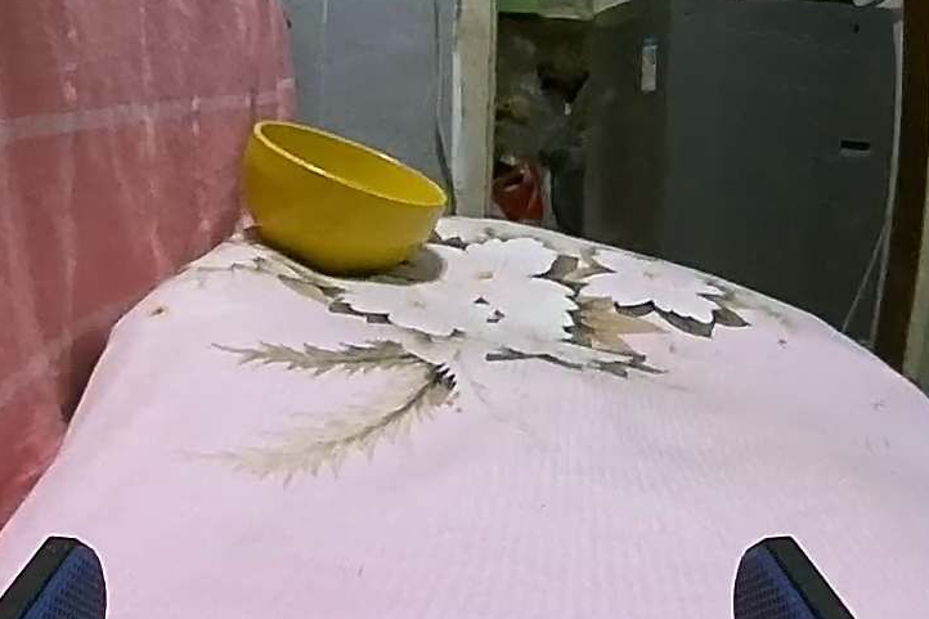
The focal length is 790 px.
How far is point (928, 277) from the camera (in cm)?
99.2
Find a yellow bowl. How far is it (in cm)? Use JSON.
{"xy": [344, 214], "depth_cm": 46.9}
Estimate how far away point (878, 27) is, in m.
1.236
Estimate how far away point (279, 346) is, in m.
0.348
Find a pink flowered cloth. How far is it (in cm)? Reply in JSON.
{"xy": [472, 617], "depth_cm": 18.9}
